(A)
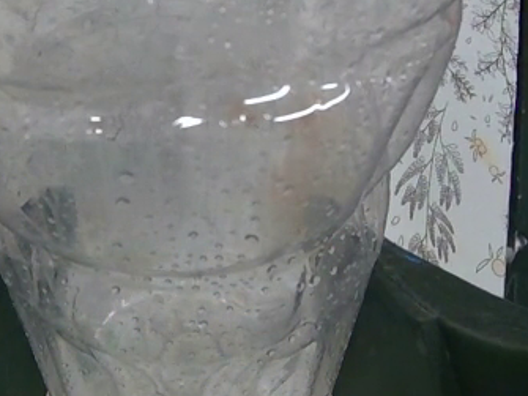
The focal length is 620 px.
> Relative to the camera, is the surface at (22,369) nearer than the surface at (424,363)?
nope
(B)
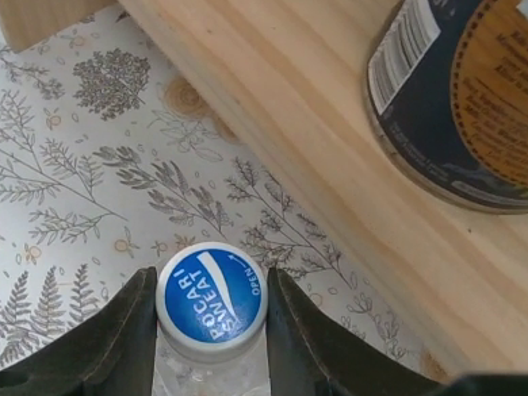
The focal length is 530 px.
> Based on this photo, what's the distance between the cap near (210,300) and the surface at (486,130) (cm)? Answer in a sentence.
The vector from the cap near (210,300) to the surface at (486,130) has a length of 7.4 centimetres.
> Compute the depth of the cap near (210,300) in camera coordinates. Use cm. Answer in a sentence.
The picture puts the cap near (210,300) at a depth of 12.6 centimetres.
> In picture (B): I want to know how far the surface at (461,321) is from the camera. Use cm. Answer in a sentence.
Along the camera's viewing axis, the surface at (461,321) is 14.0 centimetres out.
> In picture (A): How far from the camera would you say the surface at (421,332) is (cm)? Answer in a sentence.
The surface at (421,332) lies at roughly 8.3 centimetres from the camera.
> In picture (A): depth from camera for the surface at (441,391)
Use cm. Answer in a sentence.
The surface at (441,391) has a depth from the camera of 7.7 centimetres.
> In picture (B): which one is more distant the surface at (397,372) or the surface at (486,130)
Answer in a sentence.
As for the surface at (397,372) and the surface at (486,130), the farther away is the surface at (486,130).
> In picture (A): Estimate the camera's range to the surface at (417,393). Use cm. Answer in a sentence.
The depth of the surface at (417,393) is 8.5 centimetres.
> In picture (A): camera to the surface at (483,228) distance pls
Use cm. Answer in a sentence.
From where the picture was taken, the surface at (483,228) is about 32.6 centimetres away.
